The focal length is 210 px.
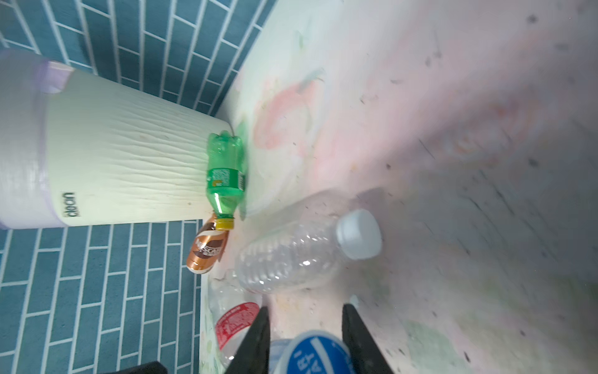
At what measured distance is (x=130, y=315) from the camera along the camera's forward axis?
54.2cm

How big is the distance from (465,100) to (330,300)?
0.18 m

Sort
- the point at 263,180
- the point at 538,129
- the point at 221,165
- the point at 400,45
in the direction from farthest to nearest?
the point at 221,165 > the point at 263,180 > the point at 400,45 > the point at 538,129

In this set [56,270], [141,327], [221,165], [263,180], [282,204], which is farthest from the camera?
[141,327]

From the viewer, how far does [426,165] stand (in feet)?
0.45

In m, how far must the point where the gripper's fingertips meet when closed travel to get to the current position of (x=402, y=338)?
0.09

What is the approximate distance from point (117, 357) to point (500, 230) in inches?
30.45

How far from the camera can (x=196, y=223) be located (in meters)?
0.68

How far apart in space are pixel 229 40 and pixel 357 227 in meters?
0.46

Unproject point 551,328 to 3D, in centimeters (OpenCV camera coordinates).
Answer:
(10.8, 5.4, 9.1)

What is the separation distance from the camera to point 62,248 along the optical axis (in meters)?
0.50

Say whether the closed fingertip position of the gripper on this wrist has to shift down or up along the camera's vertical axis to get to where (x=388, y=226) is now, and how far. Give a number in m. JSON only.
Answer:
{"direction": "up", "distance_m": 0.029}

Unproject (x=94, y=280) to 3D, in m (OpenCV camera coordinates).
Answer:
(-0.516, 0.195, 0.517)

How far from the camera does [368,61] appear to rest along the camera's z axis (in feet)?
0.59

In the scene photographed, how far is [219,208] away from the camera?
0.36 meters

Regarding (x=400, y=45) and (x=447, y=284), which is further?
(x=400, y=45)

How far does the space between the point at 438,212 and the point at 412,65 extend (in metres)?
0.10

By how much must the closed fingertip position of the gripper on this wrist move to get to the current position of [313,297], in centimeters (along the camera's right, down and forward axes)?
(1.1, 4.7, 12.1)

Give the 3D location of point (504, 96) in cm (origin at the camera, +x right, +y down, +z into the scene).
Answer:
(10.4, -4.9, 11.0)

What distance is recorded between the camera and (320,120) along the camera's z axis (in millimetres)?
227

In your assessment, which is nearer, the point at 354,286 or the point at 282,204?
the point at 354,286

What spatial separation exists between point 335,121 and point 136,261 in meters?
0.65

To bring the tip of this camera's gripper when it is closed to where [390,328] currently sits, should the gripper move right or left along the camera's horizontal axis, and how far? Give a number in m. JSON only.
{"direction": "right", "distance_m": 0.062}

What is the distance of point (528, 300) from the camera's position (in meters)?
0.10

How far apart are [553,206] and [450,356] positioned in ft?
0.29

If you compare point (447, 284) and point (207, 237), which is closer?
point (447, 284)

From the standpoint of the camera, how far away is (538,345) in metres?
0.09
